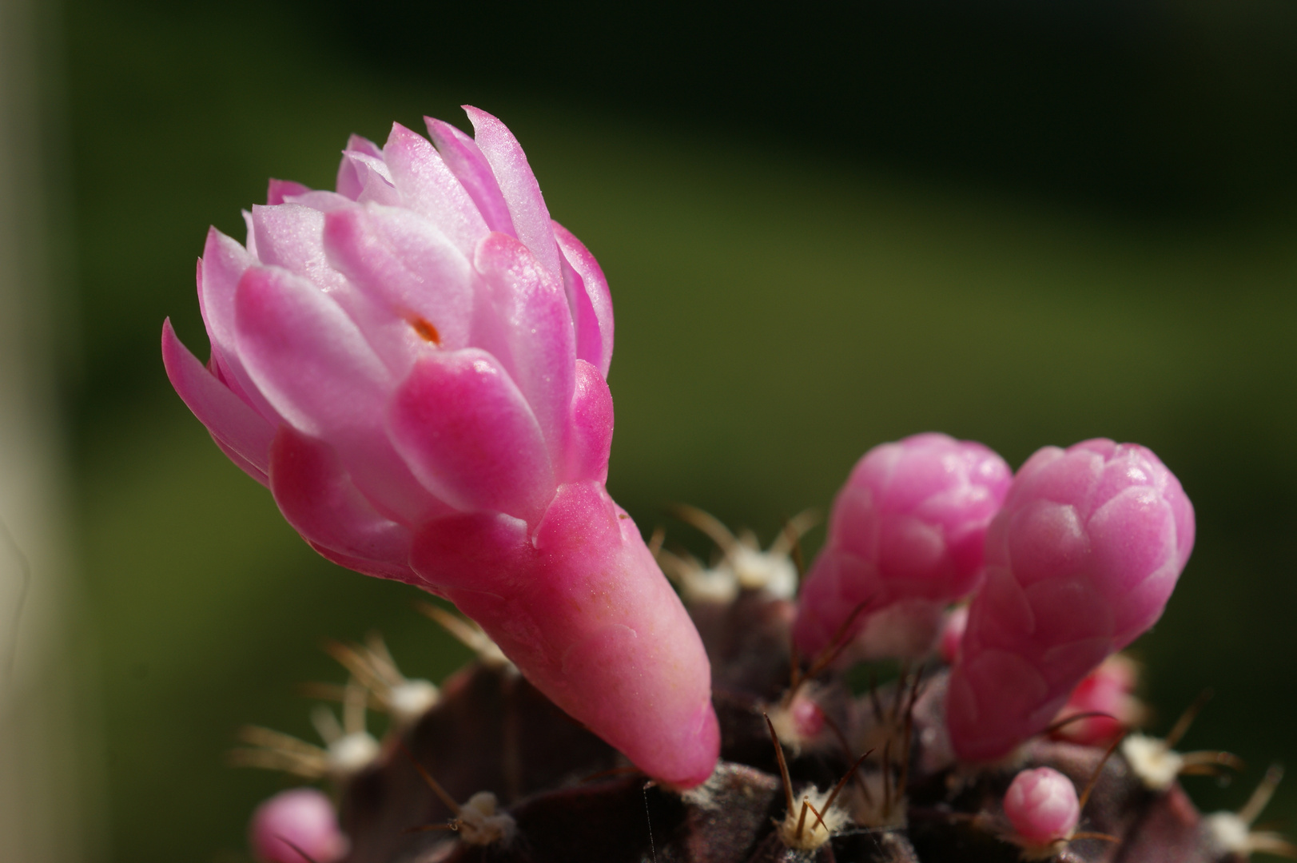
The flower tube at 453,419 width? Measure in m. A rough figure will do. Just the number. 0.02
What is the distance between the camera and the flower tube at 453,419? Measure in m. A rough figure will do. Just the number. 0.08
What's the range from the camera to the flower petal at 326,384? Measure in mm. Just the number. 75
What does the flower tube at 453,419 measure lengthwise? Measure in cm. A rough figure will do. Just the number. 4
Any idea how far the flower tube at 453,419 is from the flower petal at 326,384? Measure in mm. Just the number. 6
